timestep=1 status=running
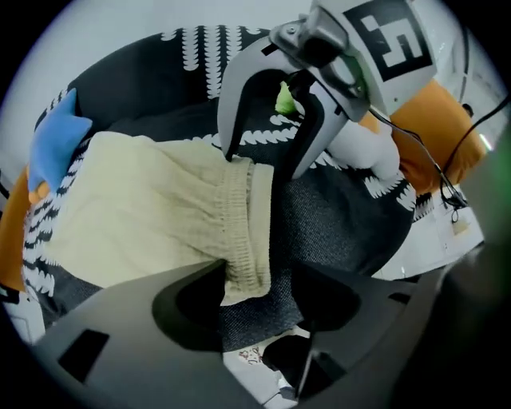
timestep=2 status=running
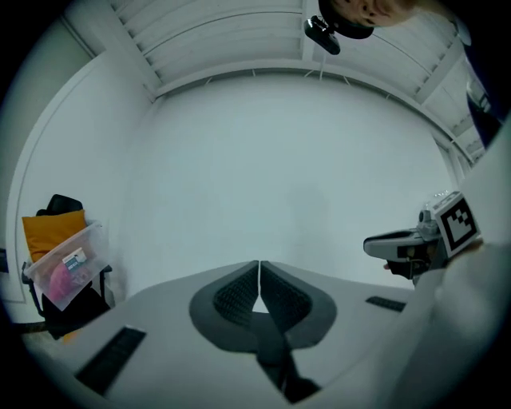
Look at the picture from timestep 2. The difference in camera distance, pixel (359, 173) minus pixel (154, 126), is -31 centimeters.
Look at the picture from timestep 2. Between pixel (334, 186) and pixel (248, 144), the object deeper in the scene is pixel (248, 144).
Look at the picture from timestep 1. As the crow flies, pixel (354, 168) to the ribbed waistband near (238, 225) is 22 centimeters.
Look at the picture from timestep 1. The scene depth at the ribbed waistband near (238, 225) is 10 centimeters.
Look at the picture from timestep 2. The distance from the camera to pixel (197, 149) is 77 centimeters.
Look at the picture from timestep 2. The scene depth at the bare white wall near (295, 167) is 67 centimeters.
